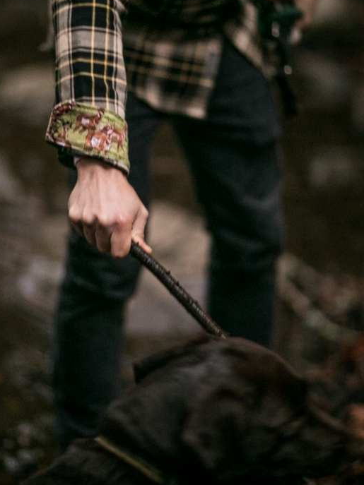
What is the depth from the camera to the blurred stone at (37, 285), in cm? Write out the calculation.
Edges: (46, 258), (33, 306)
Physical size across the view ≈ 24.3 cm
Apparent size = √((46 − 33)² + (306 − 258)²) = 50 px
Focal length ≈ 620 px
Depth = focal length × physical size ÷ apparent size = 620 × 24.3 ÷ 50 = 301.3 cm
